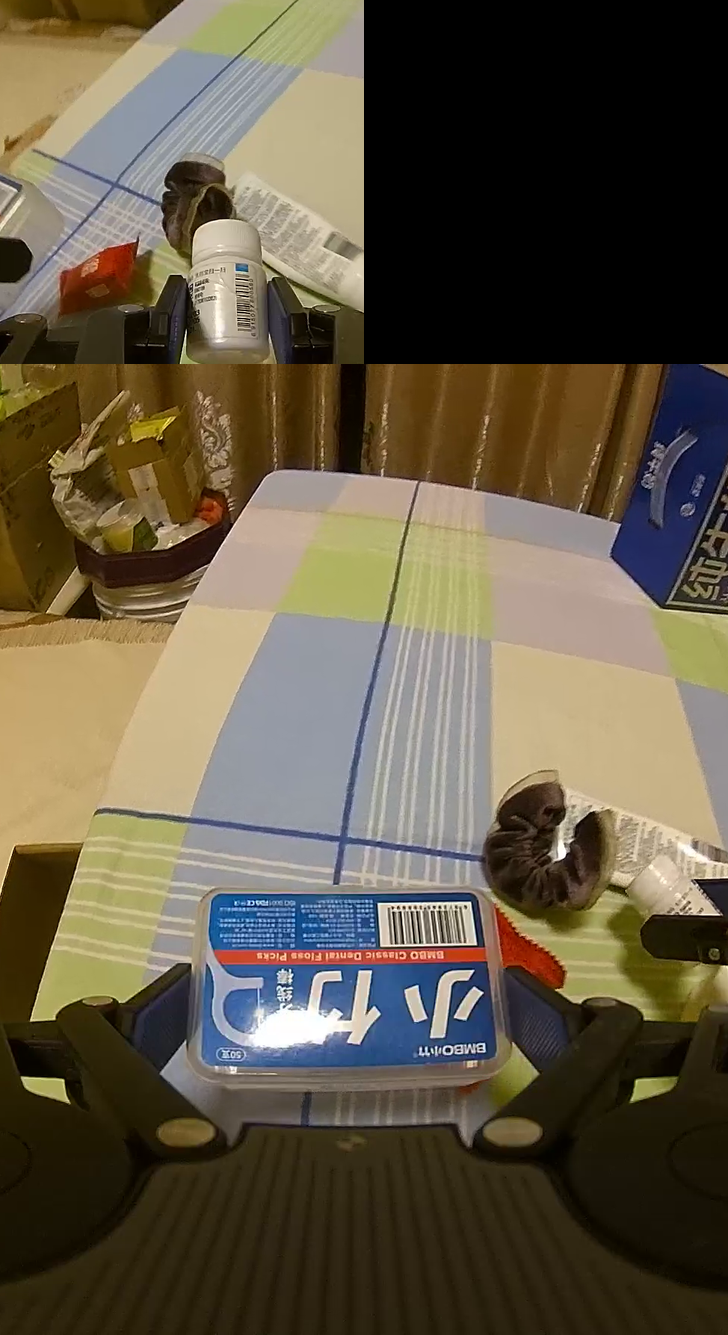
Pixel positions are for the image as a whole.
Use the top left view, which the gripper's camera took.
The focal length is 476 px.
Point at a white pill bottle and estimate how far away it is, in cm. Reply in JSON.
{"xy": [226, 291], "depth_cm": 13.0}
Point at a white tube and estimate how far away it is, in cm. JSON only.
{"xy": [319, 247], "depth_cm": 26.1}
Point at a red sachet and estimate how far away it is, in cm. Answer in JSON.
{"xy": [97, 279], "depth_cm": 27.3}
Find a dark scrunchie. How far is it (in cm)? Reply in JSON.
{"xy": [196, 203], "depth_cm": 27.1}
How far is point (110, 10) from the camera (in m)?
1.167
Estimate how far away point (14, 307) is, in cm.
30.2
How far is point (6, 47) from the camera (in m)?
1.338
